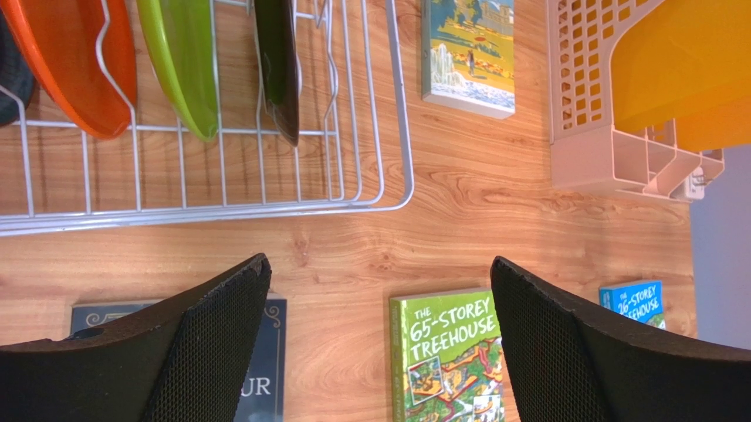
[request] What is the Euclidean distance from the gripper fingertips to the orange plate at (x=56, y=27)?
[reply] 20.0 cm.
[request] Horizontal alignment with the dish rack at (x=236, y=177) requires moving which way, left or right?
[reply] Left.
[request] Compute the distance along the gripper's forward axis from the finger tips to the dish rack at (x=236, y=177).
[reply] 15.4 cm.
